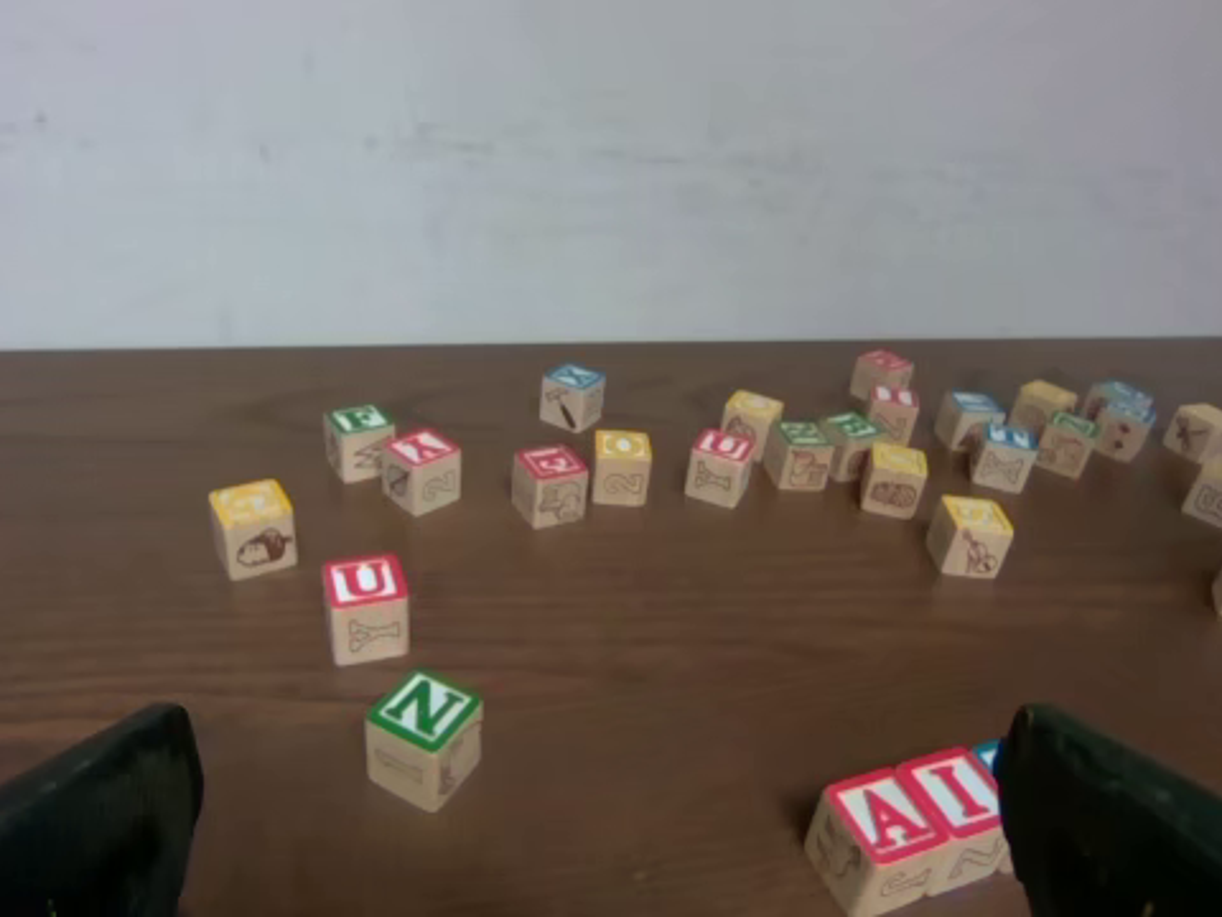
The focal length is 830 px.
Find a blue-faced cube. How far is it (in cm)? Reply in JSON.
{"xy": [571, 385], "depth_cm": 50.6}
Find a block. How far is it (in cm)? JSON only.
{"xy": [423, 724], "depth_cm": 27.3}
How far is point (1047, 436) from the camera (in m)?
0.53
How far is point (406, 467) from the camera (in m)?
0.41
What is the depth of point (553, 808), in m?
0.28
